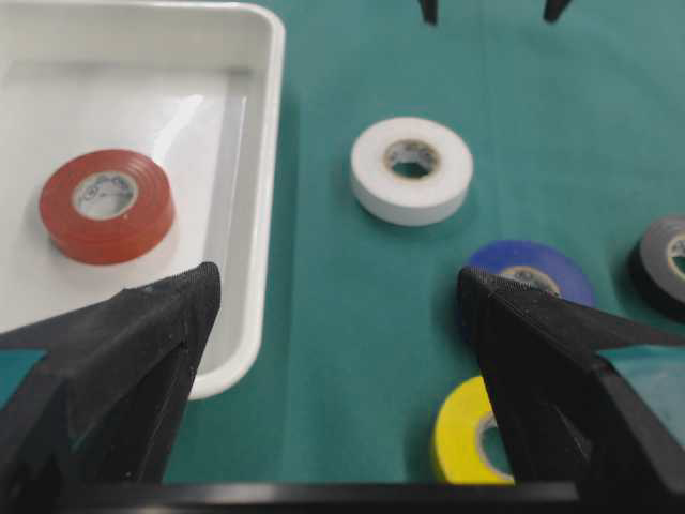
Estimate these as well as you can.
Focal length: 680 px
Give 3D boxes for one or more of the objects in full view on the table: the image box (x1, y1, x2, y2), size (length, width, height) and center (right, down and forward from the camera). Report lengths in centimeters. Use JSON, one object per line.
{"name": "white tape roll", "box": [351, 118, 473, 226], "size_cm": [7.6, 7.3, 1.9], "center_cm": [4.2, -5.3, 43.0]}

